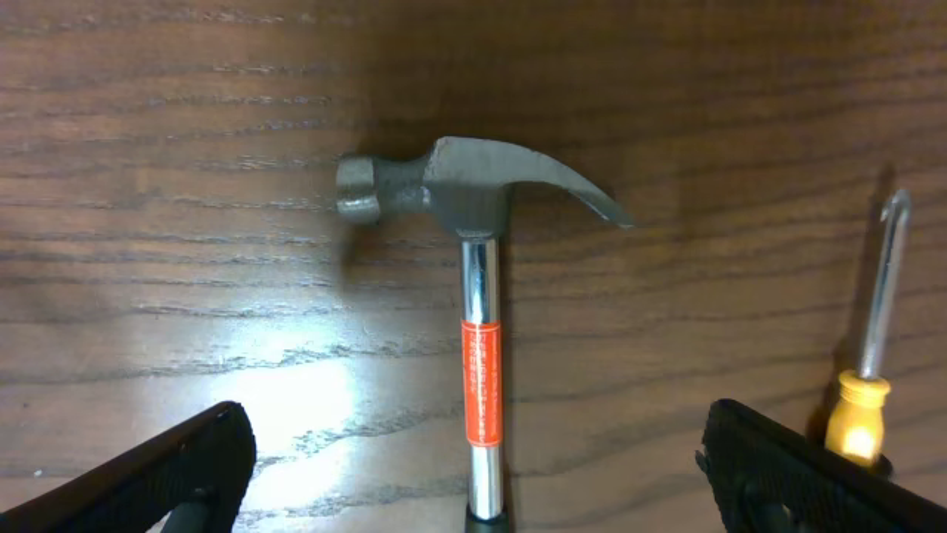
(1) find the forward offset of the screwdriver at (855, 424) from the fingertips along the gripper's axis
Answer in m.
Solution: approximately 0.028 m
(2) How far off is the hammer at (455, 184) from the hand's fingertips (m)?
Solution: approximately 0.054 m
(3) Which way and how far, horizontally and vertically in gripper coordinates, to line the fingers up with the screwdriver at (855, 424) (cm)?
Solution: right 10.5 cm / down 2.2 cm
